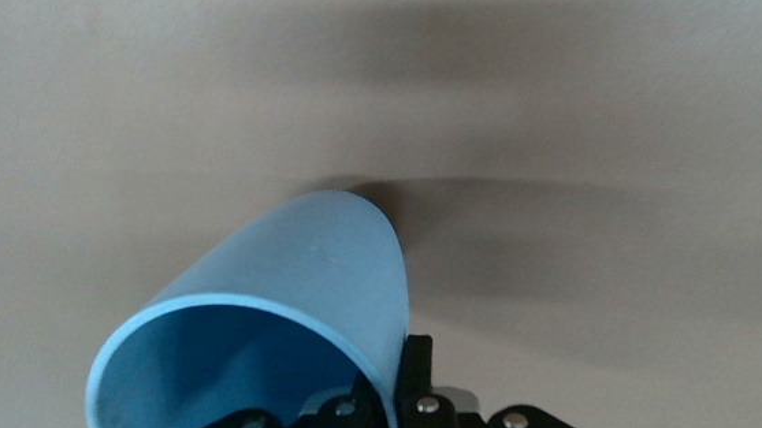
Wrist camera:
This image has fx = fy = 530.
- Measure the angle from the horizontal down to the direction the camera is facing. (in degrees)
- 61°
